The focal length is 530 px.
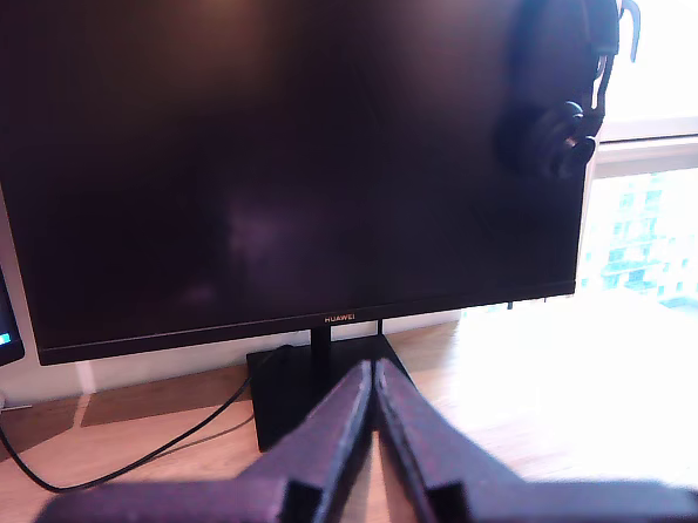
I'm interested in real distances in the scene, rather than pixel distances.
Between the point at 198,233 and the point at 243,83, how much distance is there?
0.127m

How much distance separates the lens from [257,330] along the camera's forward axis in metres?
0.487

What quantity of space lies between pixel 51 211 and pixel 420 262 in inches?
12.42

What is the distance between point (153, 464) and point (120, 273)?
19.1cm

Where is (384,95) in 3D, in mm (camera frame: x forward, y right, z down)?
(446, 29, -139)

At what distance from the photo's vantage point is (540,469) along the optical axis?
48.5cm

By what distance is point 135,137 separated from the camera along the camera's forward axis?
40.8cm

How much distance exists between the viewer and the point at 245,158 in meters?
0.434

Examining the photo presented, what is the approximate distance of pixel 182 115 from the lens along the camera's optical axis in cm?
41.2

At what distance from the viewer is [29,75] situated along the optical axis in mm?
379

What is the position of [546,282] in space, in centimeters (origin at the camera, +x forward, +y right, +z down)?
(55.8, 20.5, 2.1)

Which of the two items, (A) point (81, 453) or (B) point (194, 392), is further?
(B) point (194, 392)

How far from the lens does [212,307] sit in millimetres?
470

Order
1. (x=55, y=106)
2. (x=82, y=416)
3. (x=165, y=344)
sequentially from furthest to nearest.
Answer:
(x=82, y=416) → (x=165, y=344) → (x=55, y=106)

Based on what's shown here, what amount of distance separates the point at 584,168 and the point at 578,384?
24.4cm

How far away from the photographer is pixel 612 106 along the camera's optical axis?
0.744 meters

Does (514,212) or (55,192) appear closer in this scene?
(55,192)

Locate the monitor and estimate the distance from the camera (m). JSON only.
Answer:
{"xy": [277, 150], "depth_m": 0.438}

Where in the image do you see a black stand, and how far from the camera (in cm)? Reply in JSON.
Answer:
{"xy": [312, 385], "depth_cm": 59.4}
